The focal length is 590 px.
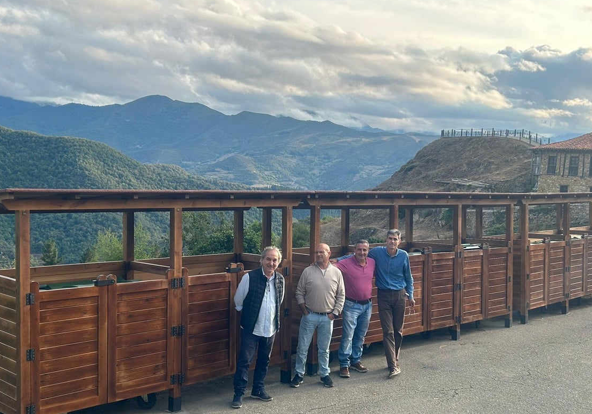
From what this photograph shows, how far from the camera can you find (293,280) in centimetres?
958

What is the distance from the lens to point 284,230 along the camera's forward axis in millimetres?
9396

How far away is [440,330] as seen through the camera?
12.9m

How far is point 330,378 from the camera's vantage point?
8.71 m

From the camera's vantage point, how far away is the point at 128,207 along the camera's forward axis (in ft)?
25.2

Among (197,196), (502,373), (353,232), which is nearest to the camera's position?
(197,196)

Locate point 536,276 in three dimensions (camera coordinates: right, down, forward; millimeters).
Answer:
(5752, 1664, 14018)

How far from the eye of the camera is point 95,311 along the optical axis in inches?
276

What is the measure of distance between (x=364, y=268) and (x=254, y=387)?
2.41m

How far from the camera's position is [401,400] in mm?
8049

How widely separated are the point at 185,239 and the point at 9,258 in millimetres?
22348

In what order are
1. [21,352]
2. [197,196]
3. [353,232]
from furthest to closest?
[353,232] > [197,196] > [21,352]

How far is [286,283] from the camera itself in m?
9.10

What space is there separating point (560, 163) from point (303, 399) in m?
52.0

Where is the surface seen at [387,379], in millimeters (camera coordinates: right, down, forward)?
(1422, 2676, 9056)

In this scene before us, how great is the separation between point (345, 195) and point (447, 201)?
2.93 m

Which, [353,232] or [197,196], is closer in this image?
[197,196]

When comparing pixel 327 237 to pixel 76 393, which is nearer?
pixel 76 393

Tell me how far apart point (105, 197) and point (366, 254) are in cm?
393

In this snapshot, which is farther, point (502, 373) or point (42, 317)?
point (502, 373)

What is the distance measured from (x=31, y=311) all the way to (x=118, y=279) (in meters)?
2.73

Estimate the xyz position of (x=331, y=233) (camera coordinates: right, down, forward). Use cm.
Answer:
(395, 296, 6435)

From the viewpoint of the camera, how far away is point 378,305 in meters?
9.68
